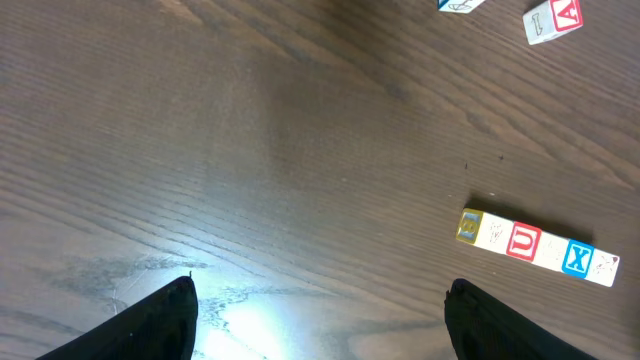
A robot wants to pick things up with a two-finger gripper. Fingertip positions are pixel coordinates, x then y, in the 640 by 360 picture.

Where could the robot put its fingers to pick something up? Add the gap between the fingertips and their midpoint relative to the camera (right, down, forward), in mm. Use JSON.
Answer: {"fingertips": [[520, 271], [535, 218]], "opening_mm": 52, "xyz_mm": [195, 61, 306]}

